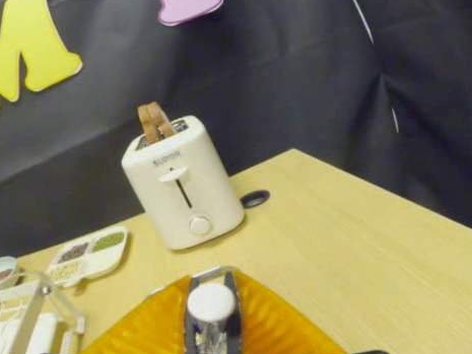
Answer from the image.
(1) To get to the small bowl at (3, 264), must the white toaster at (175, 169) move right or left in the picture? Return JSON.
Solution: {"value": "left"}
(2) Is the white toaster at (175, 169) over 0.05 m wide? Return JSON.
Solution: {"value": true}
(3) If the small bowl at (3, 264) were slid to the white toaster at (175, 169), which way would it move in the image, down or up? Return JSON.
Solution: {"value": "up"}
